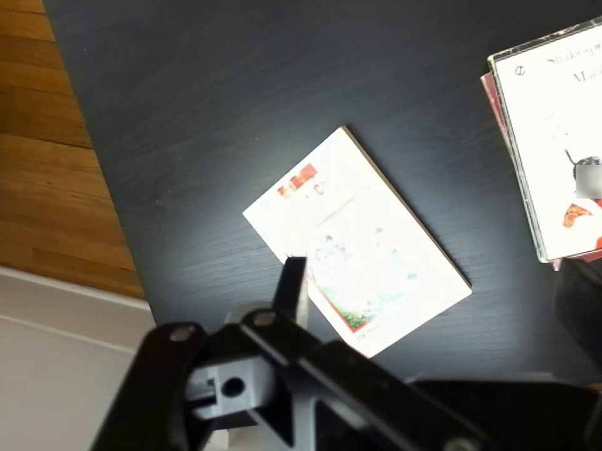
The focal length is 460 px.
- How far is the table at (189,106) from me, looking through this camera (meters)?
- 0.471 m
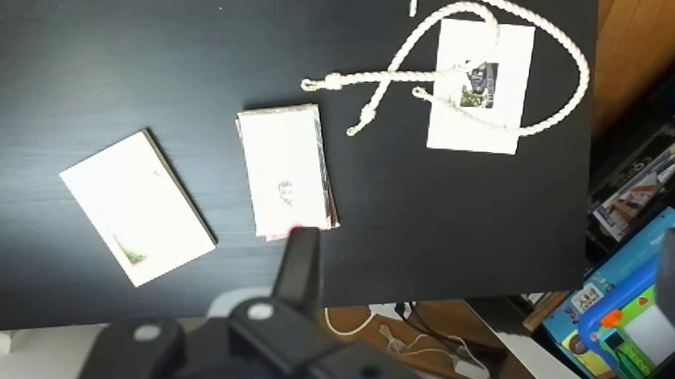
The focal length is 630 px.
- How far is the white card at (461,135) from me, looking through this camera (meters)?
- 0.891 m
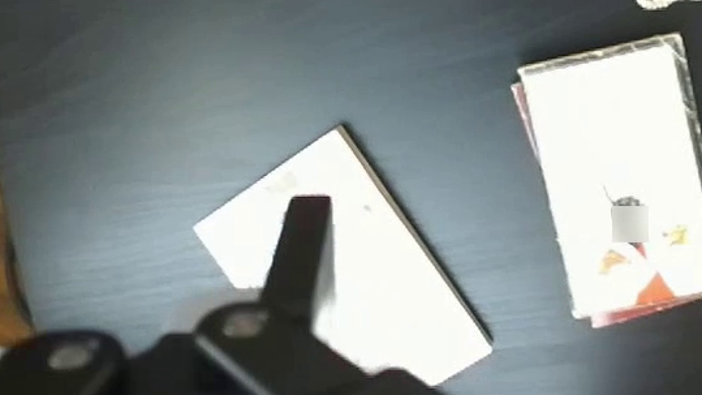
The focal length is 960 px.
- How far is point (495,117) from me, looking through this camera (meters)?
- 0.668 m
